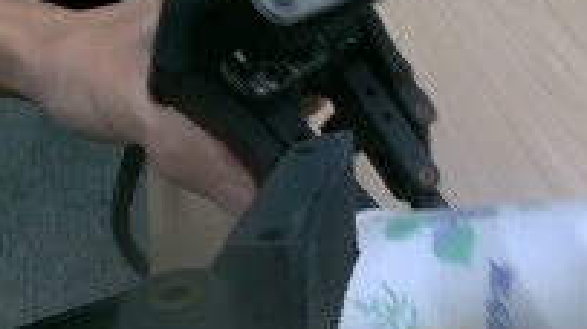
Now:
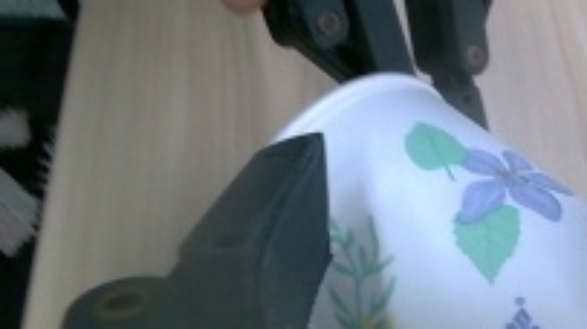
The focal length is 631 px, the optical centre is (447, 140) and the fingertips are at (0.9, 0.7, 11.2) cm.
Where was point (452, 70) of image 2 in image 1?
[417, 191]
